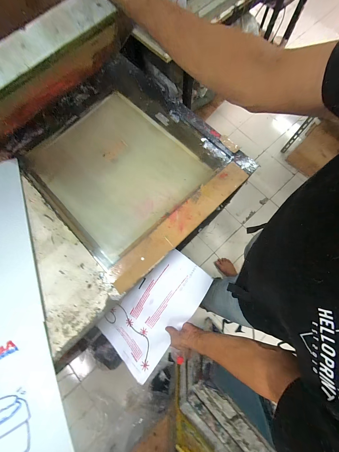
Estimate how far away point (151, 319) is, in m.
0.590
